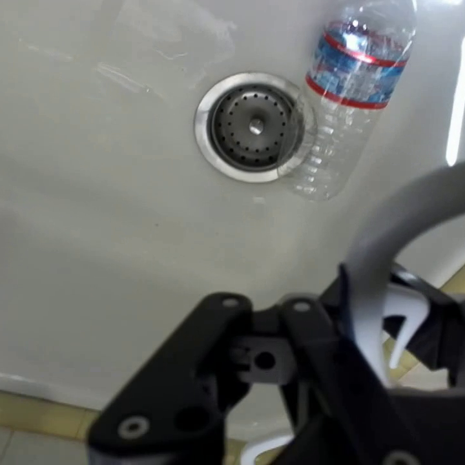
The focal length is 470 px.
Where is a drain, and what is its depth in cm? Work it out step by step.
Location: (248, 124)
Opposite edges: (236, 179), (263, 73)
Size in pixels = √((263 - 236)² + (179 - 73)²) = 109 px
Physical size ≈ 10.8 cm
Depth = focal length · physical size / size in pixels = 470 · 10.8 / 109 = 46.6 cm
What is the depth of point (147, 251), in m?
0.52
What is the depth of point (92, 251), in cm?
51.6
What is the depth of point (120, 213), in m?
0.50
